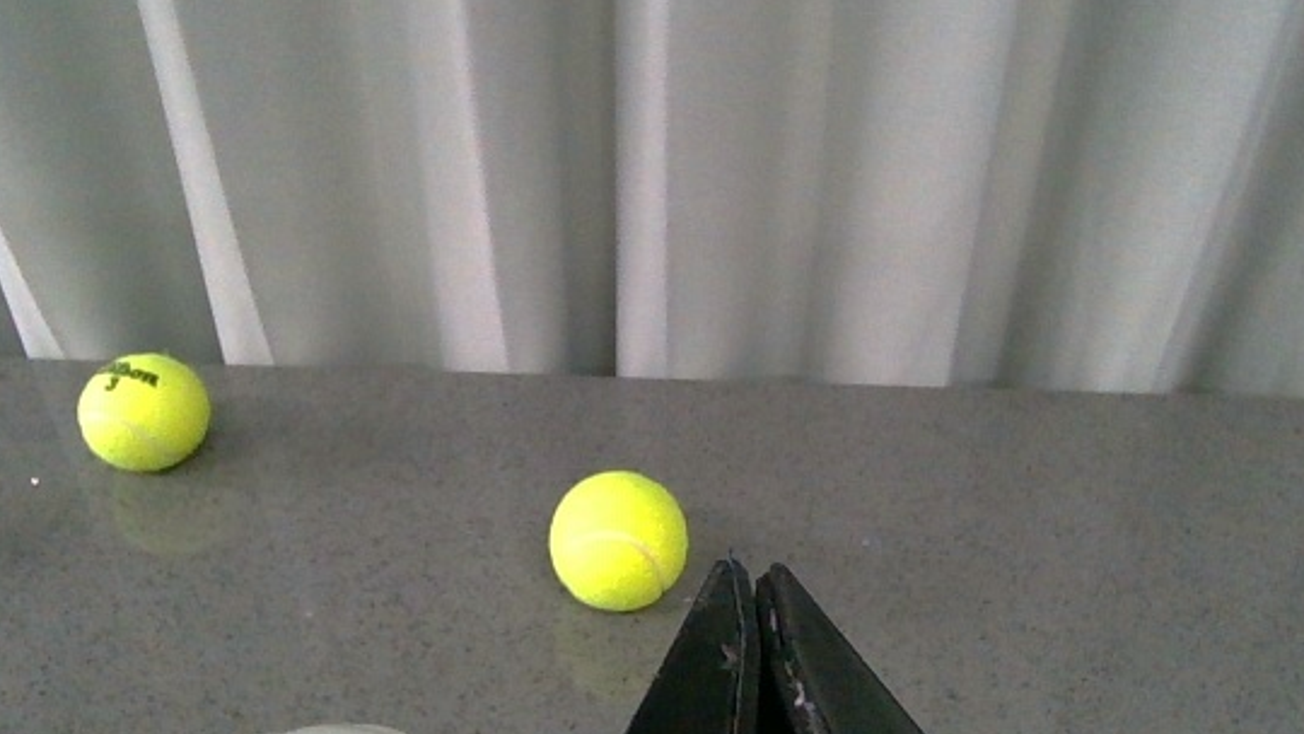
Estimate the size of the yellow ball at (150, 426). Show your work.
Physical span ≈ 6.6 cm
Endpoints: (118, 361), (170, 465)
Apparent span = √((170 − 118)² + (465 − 361)²) = 116 px
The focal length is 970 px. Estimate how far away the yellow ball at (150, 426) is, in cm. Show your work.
Depth = focal length × physical span / apparent span = 970 × 6.6 / 116 = 55.2 cm
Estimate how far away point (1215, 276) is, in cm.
64.7
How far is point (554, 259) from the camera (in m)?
0.650
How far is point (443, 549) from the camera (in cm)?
51.8
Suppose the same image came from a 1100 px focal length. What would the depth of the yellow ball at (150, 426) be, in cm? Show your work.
Depth = focal length × physical span / apparent span = 1100 × 6.6 / 116 = 62.6 cm
